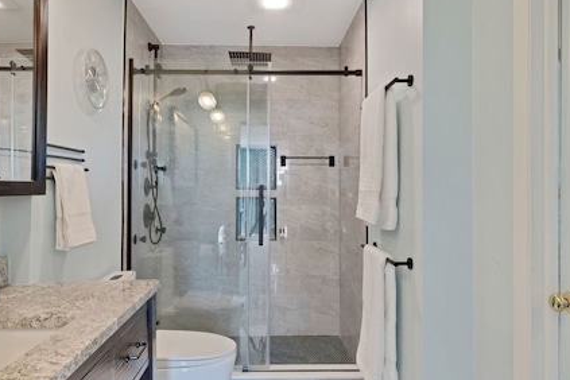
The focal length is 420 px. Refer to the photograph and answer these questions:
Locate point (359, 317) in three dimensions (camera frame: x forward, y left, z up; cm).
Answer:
(287, -50, -87)

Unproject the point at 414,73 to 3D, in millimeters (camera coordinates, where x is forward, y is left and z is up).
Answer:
(1835, -560, 509)

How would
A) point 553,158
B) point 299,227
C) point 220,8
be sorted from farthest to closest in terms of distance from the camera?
point 299,227 → point 220,8 → point 553,158

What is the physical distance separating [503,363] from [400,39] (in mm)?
1434

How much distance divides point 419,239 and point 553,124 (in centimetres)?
72

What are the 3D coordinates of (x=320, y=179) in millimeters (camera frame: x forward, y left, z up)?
(3586, -295, 88)

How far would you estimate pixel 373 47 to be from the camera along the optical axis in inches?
99.2

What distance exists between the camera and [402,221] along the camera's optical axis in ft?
6.51

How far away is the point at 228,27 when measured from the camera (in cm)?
311

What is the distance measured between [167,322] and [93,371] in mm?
1865

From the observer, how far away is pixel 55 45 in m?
1.69

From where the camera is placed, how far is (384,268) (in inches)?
79.3

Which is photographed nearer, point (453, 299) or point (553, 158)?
point (553, 158)

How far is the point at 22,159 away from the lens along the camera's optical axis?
1.46m

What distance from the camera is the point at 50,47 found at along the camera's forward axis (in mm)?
1645

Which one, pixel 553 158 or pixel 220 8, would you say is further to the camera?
pixel 220 8

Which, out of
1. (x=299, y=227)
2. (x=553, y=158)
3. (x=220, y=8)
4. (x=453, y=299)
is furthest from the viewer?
(x=299, y=227)

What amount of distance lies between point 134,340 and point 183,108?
1843 millimetres

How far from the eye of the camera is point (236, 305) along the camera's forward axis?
2.86m

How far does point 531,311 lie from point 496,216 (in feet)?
1.05

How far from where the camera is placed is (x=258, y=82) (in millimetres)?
2810

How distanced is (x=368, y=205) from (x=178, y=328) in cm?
158

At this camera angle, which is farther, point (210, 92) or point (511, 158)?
point (210, 92)
